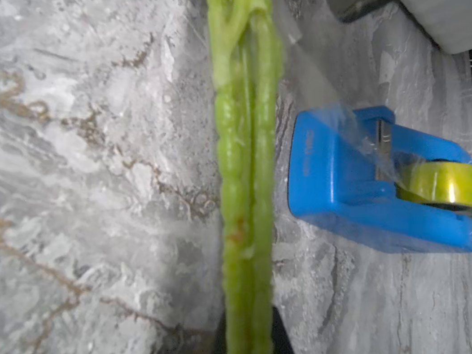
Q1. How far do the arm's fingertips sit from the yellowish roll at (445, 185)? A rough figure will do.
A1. The yellowish roll at (445, 185) is 11 centimetres away.

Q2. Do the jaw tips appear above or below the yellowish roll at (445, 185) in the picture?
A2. The jaw tips appear below the yellowish roll at (445, 185) in the picture.

